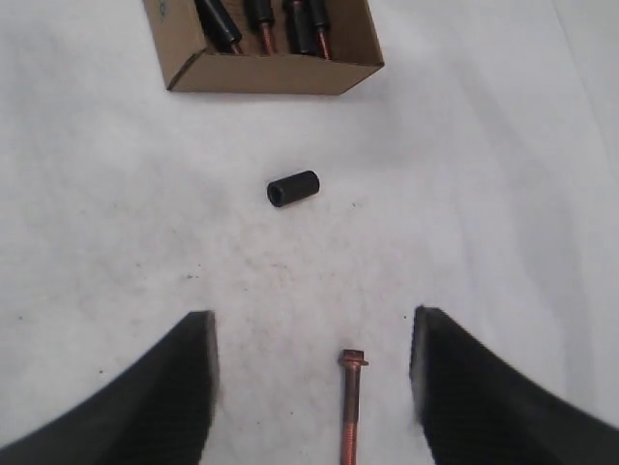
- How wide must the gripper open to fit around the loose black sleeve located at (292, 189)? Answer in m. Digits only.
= 0.016
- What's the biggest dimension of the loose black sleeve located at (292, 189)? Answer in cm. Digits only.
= 3.7
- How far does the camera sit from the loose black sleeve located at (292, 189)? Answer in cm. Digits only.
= 30.9
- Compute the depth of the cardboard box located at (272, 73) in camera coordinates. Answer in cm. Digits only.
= 30.0
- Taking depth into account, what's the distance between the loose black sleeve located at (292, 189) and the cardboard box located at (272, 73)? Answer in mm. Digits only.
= 74
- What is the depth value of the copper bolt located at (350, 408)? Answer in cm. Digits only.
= 30.6
